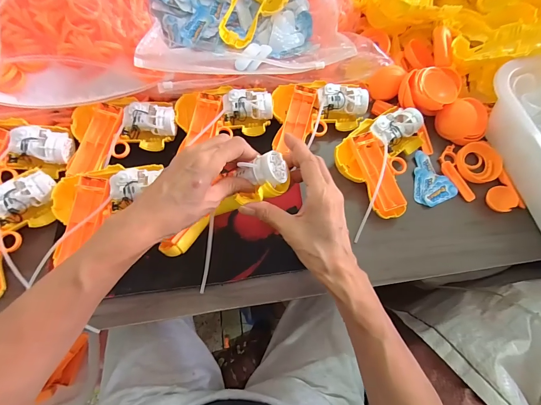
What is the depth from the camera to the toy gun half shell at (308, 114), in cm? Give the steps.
Edges: (273, 140), (369, 95)
Actual size parallel to the image plane ≈ 15.5 cm
Apparent size = sqrt((369 - 273)^2 + (140 - 95)^2) = 106 px
Focal length ≈ 290 px
Distance from the camera = focal length * actual size / apparent size = 290 * 15.5 / 106 = 42.4 cm
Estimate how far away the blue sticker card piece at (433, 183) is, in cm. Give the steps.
Edges: (421, 150), (421, 204)
Actual size parallel to the image plane ≈ 7.7 cm
Apparent size = 204 - 150 = 54 px
Distance from the camera = focal length * actual size / apparent size = 290 * 7.7 / 54 = 41.4 cm
